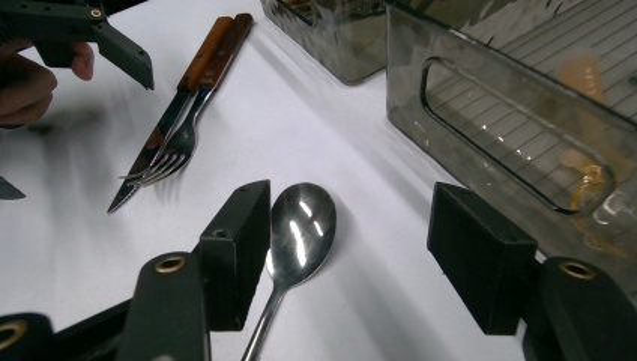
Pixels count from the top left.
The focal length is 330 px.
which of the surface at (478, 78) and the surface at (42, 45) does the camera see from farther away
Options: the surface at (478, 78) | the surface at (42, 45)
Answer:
the surface at (42, 45)
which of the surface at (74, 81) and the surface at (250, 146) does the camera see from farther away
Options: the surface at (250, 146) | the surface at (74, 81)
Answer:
the surface at (74, 81)
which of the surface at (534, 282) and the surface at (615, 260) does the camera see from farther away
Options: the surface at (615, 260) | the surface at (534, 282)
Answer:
the surface at (615, 260)
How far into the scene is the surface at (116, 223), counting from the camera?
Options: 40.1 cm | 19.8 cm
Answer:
19.8 cm
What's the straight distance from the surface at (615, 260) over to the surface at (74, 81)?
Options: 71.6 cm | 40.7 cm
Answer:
40.7 cm
